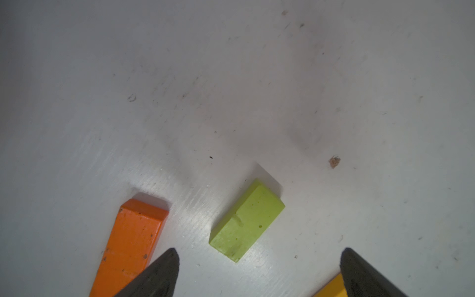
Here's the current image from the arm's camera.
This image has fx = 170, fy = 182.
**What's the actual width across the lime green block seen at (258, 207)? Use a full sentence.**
The lime green block seen at (258, 207) has a width of 3.2 cm.

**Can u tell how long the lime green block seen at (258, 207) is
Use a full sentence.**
In real life, the lime green block seen at (258, 207) is about 6.2 cm long.

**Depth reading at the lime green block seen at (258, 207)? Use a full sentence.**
The camera depth at the lime green block seen at (258, 207) is 13.5 cm.

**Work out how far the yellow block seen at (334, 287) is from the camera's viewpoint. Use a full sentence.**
From the viewpoint of this photo, the yellow block seen at (334, 287) is 16.8 cm away.

